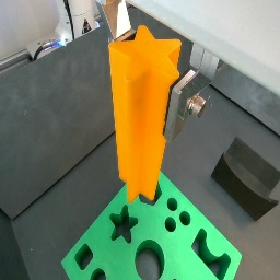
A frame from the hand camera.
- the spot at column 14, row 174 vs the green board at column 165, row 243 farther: The spot at column 14, row 174.
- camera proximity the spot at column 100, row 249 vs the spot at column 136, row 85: The spot at column 136, row 85.
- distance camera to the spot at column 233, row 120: 523 mm.
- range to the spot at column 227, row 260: 307 mm.
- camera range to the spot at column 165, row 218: 335 mm.
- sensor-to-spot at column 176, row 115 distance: 119 mm.
